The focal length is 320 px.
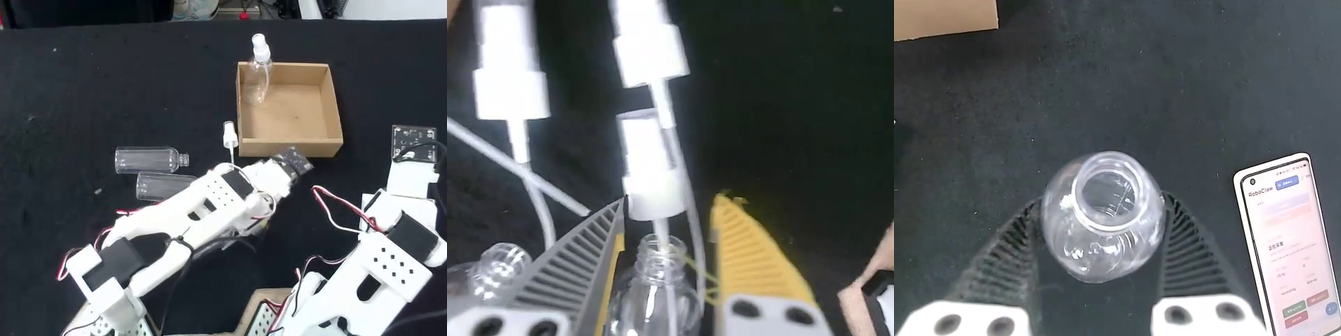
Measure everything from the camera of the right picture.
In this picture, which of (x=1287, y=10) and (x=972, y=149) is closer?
(x=972, y=149)

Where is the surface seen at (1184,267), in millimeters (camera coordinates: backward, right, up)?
(-98, 20, -30)

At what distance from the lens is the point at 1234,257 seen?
25.9 cm

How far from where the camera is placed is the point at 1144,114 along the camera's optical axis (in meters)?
0.242

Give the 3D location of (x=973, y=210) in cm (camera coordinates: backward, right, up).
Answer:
(-21.1, -9.5, -2.8)

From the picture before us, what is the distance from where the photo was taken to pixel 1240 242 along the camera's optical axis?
0.260 meters

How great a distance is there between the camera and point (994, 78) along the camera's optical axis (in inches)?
8.46

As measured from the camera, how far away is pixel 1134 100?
0.240 metres

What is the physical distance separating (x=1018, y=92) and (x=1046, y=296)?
14.2 cm

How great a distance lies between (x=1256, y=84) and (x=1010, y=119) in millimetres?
197

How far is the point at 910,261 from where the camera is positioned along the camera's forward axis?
202mm

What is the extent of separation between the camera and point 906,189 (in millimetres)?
201

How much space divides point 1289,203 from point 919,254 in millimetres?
277

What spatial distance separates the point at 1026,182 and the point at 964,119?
0.057 metres

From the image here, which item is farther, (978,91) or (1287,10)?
(1287,10)

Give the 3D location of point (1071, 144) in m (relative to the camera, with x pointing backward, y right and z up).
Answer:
(-0.228, -0.033, 0.016)

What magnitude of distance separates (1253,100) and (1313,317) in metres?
0.190

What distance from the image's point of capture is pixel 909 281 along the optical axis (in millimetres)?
201

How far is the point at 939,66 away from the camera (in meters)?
0.206
